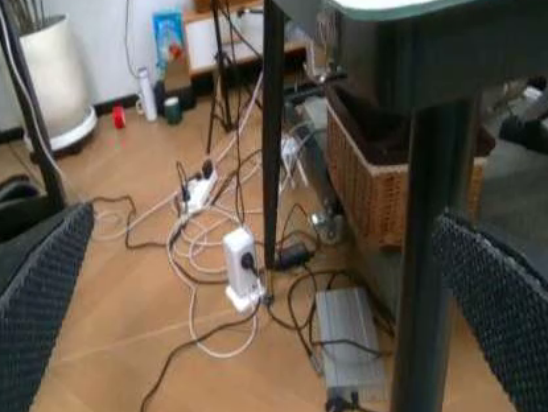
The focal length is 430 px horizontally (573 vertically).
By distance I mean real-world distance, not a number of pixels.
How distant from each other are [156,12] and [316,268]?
168.6cm

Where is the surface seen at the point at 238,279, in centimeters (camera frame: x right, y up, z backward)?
(-10.5, -15.6, -121.9)

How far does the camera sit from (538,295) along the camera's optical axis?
88 millimetres

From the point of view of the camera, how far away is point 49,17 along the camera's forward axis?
2.217 meters

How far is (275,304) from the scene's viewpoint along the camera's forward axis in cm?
124.6

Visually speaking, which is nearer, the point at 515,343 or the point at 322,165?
the point at 515,343

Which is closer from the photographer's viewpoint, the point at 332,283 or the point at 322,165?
the point at 332,283

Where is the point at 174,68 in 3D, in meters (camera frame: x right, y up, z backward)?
(-0.560, 0.582, -2.359)

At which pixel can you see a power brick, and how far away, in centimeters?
(349, 324), 110.5 centimeters

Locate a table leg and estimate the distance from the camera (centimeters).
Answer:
(423, 293), 36.8 centimeters

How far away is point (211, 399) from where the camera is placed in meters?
1.045

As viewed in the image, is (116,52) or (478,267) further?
(116,52)

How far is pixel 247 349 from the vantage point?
1143 millimetres

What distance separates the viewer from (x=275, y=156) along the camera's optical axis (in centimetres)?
103.5

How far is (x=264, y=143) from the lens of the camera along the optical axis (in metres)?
1.029

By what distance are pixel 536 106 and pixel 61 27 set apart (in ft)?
6.641

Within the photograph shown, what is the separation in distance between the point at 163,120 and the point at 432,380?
216.6 centimetres

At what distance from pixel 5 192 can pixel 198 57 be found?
3.711ft

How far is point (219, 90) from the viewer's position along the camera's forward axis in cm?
241.7
